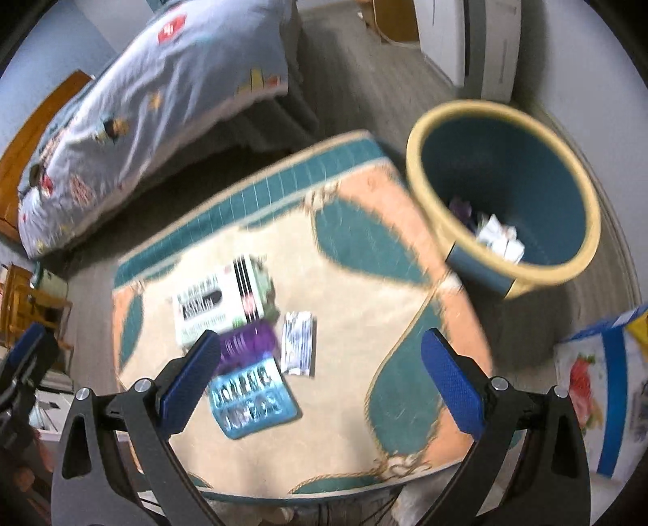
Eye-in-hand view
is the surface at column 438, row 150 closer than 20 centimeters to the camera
No
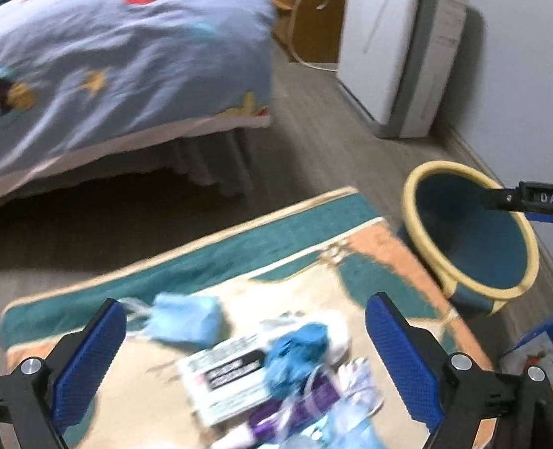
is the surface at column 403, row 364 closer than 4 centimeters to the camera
No
